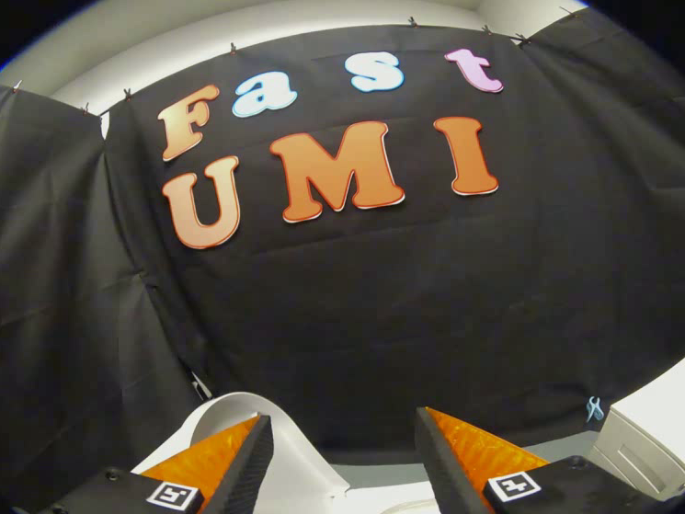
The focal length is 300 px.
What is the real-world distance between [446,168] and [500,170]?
213mm

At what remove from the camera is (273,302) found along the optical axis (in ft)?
3.27

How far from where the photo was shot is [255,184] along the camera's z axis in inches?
38.32

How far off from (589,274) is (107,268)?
6.032 ft

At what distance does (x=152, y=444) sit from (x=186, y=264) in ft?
2.64

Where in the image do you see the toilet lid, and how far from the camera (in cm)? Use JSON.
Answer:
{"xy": [287, 470], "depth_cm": 45.1}

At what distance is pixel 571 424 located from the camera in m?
0.83

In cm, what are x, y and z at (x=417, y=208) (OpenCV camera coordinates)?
(24.3, -18.6, 95.0)

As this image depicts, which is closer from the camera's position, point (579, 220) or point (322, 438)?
point (579, 220)

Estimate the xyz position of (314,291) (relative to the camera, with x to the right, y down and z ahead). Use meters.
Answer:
(-0.091, 0.130, 0.979)

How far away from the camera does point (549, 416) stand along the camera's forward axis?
0.90 meters

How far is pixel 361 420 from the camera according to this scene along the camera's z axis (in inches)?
39.86

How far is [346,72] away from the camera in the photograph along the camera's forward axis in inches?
37.71

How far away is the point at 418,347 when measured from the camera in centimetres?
95.9

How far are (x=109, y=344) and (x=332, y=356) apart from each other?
81.3cm

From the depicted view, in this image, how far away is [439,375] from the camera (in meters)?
0.96
